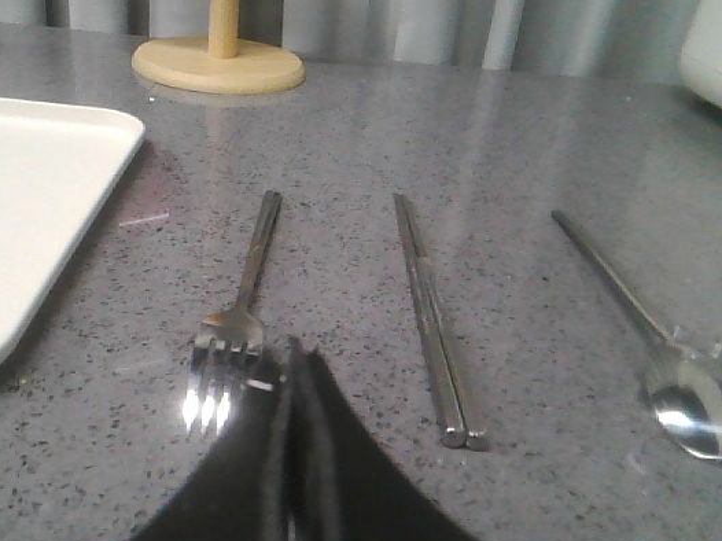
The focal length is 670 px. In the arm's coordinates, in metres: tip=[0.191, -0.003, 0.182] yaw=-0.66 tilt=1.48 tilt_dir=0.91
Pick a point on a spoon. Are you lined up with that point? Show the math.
Spoon: at (682, 379)
Going straight down, the gripper lands: below the picture
Offset right in the picture ≈ 0.144 m
Offset up in the picture ≈ 0.109 m
Picture right, in the arm's axes = (cos(yaw), sin(yaw)) = (cos(-0.66), sin(-0.66)) = (0.790, -0.613)
Picture up, in the arm's axes = (-sin(yaw), cos(yaw)) = (0.613, 0.790)
Move = offset right × picture right + offset up × picture up = 0.144 × (0.790, -0.613) + 0.109 × (0.613, 0.790) = (0.181, -0.002) m
Target = tip + move = (0.191, -0.003) + (0.181, -0.002) = (0.372, -0.005) m
Distance to move = √(0.181² + (-0.002)²) = 0.181 m
Lined up (within 0.02 m)? 0.181 ≥ 0.02, so no
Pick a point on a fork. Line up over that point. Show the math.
Fork: at (227, 345)
Going straight down, the gripper lands: below the picture
Offset right in the picture ≈ -0.022 m
Offset up in the picture ≈ 0.106 m
Picture right, in the arm's axes = (cos(yaw), sin(yaw)) = (cos(-0.66), sin(-0.66)) = (0.790, -0.613)
Picture up, in the arm's axes = (-sin(yaw), cos(yaw)) = (0.613, 0.790)
Move = offset right × picture right + offset up × picture up = -0.022 × (0.790, -0.613) + 0.106 × (0.613, 0.790) = (0.048, 0.097) m
Target = tip + move = (0.191, -0.003) + (0.048, 0.097) = (0.239, 0.094) m
Distance to move = √(0.048² + 0.097²) = 0.108 m
Already lined up (within 0.02 m)? 0.108 ≥ 0.02, so no
